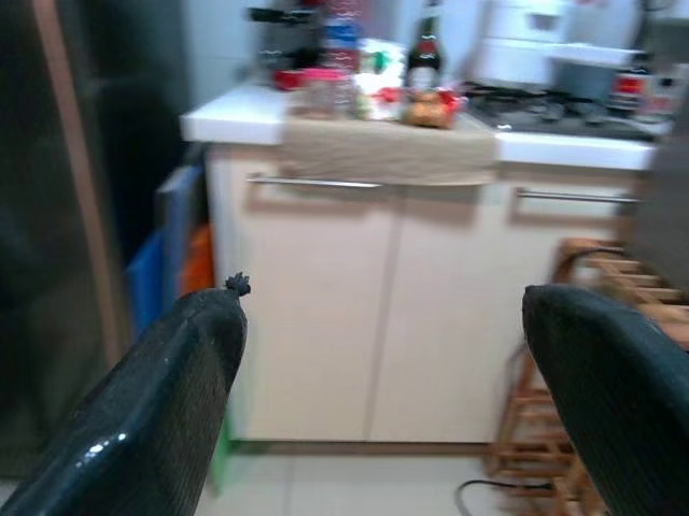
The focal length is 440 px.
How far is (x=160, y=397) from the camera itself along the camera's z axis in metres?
0.061

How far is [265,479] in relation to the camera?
96.1cm

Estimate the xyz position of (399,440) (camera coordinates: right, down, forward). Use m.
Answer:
(0.120, 0.411, 0.996)

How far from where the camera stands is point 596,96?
3.166ft

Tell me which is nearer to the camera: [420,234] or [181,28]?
[420,234]

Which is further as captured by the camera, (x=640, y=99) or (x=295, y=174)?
(x=640, y=99)

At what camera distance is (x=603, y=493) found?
0.073 m

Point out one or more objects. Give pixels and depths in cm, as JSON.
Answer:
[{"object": "dark bottle", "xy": [425, 60], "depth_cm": 101.0}]

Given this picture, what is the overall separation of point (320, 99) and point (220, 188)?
0.681 ft

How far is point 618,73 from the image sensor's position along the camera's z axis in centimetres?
92.7

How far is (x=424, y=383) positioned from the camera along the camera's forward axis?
913 mm

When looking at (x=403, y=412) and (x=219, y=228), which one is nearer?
(x=219, y=228)

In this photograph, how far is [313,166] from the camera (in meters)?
0.664

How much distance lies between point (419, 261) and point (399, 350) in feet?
0.665

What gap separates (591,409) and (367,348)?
0.801 metres

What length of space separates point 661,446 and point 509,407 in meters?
0.950

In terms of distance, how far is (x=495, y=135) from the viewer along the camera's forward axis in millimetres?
672

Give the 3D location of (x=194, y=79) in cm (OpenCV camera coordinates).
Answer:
(-37.1, -44.0, 106.1)
